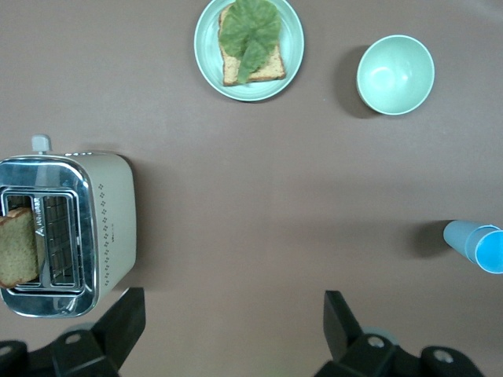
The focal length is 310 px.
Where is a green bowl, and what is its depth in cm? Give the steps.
Location: (395, 75)
Opposite edges: (395, 35), (395, 115)
Size in pixels = 115 - 35 = 80 px
Real size ≈ 13.5 cm
Distance from the camera = focal length × real size / size in pixels = 310 × 13.5 / 80 = 52.3 cm
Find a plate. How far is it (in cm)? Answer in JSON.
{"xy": [208, 58], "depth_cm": 56.7}
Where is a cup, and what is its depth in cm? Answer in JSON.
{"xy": [477, 241], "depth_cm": 52.5}
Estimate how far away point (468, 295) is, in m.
0.653
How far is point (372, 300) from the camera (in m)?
0.654
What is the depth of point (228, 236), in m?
0.632
